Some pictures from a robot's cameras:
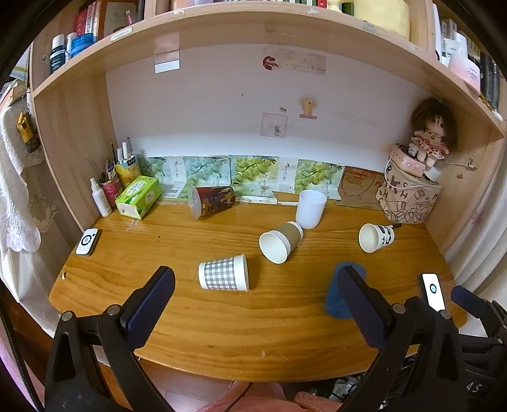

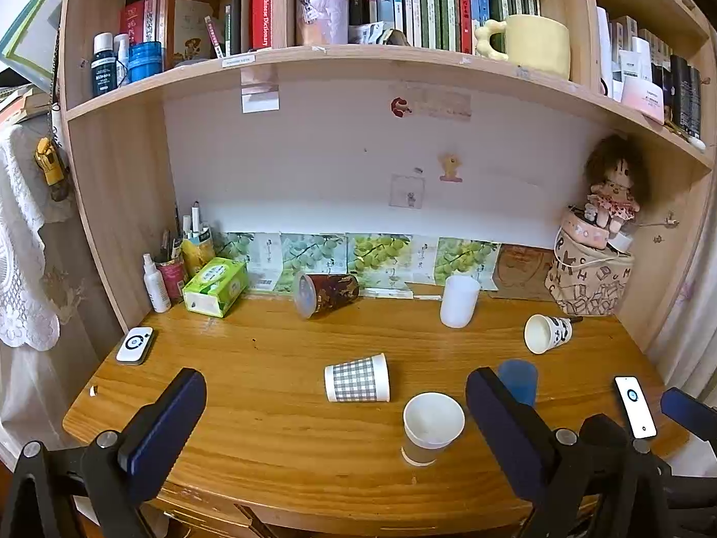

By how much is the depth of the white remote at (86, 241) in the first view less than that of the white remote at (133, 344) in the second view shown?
111 mm

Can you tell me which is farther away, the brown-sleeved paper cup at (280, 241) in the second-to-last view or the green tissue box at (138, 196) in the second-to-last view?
the green tissue box

